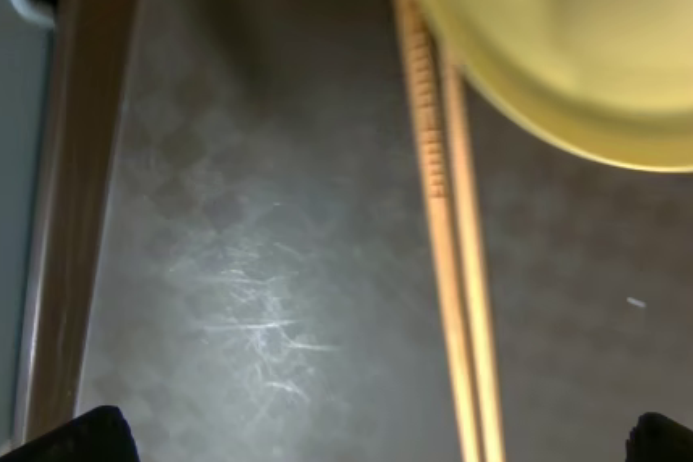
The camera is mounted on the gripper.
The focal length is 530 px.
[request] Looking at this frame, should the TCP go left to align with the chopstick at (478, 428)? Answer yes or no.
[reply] No.
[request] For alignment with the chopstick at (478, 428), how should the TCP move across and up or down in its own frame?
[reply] 4.2 cm to the right; 9.1 cm down.
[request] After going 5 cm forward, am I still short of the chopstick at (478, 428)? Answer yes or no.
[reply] Yes.
